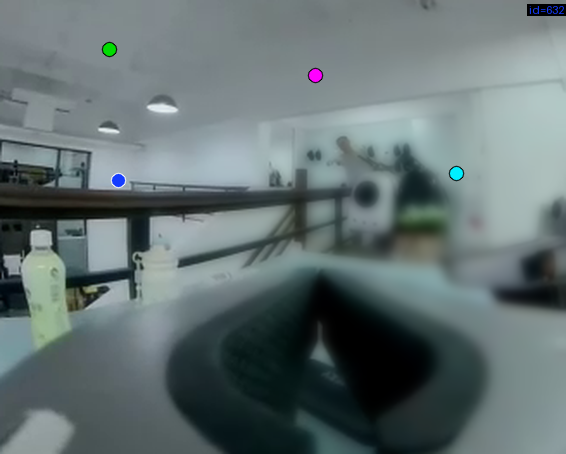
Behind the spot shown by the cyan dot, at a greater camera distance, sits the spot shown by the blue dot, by 206 cm.
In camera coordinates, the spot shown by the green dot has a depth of 367 cm.
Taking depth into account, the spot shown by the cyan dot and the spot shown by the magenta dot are 326 cm apart.
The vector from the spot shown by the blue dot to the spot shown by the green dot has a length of 345 cm.
